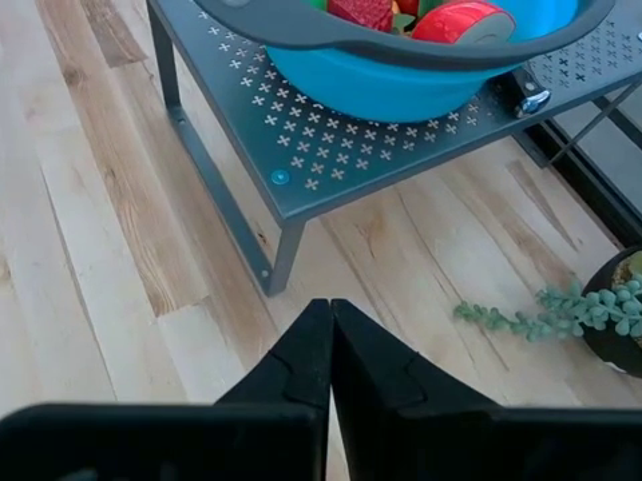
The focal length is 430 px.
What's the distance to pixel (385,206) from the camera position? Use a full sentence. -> The distance between the lens and pixel (385,206) is 15.7 in.
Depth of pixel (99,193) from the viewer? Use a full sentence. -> Measured from the camera, pixel (99,193) is 14.1 in away.
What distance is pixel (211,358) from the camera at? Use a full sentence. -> Judging by eye, pixel (211,358) is 12.4 in from the camera.
